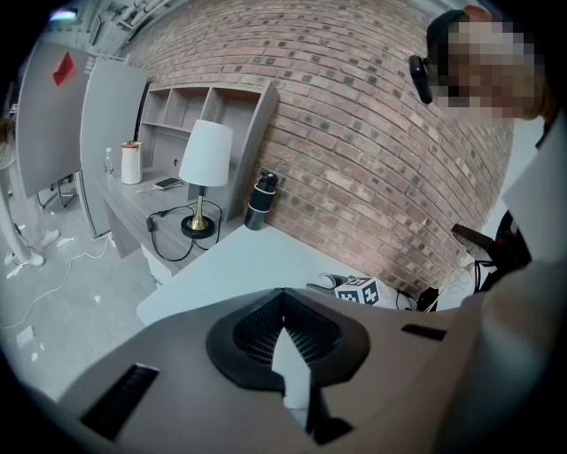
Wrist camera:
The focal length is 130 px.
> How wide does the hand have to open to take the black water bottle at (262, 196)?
Roughly 8.5 centimeters.
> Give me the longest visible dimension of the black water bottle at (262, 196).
Roughly 25.0 centimeters.
